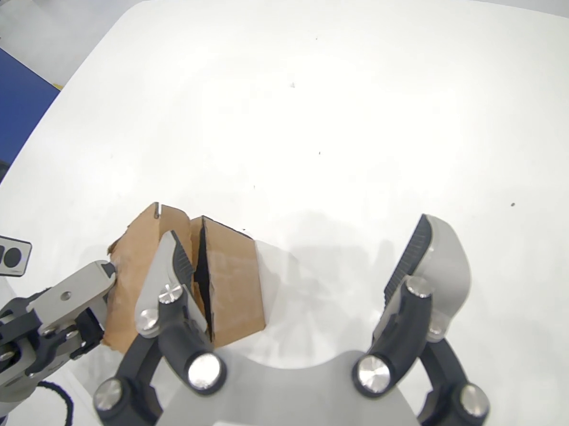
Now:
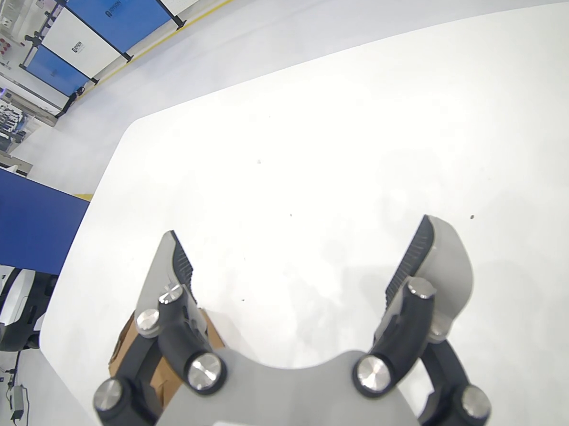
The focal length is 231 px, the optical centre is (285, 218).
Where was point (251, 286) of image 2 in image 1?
[256, 221]
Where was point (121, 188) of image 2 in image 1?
[110, 77]
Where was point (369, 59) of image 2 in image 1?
[448, 16]
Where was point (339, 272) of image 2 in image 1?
[361, 228]
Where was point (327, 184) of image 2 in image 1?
[369, 135]
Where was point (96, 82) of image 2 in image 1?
out of view
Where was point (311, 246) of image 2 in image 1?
[335, 195]
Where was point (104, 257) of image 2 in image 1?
[77, 151]
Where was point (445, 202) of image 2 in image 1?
[490, 186]
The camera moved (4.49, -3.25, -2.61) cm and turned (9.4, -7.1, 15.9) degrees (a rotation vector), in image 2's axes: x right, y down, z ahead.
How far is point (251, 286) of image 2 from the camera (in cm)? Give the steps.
In image 1: (256, 221)
Lens distortion: small
Without the rotation = (256, 221) rotated by (-9.4, 7.1, -15.9) degrees = (291, 263)
Disparity in x = 291 - 251 = 40 px
Pixels from centre = 291 - 285 = 6 px
Depth = (focal length * move right - pixels from centre * move ahead) / disparity = (231 * 4.49 - 6 * (-2.61)) / 40 = (1037.19 - (-15.66)) / 40 = 1052.85 / 40 = 26.3 cm
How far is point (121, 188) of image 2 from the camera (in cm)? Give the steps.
In image 1: (110, 77)
Lens distortion: too large to triangulate
Depth: about 50.5 cm
